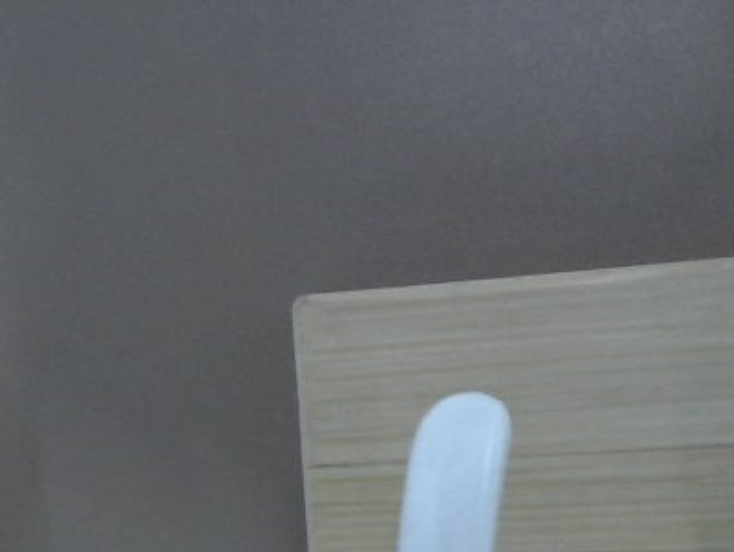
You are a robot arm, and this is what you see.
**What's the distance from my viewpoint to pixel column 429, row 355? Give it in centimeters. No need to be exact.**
20 centimeters

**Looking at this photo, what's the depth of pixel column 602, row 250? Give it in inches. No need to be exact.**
9 inches

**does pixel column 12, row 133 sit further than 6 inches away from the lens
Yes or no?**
yes

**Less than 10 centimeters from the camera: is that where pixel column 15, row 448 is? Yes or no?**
no

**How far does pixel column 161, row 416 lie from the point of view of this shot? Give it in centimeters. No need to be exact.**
23 centimeters

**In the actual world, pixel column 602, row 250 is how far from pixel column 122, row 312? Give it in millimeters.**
127 millimeters

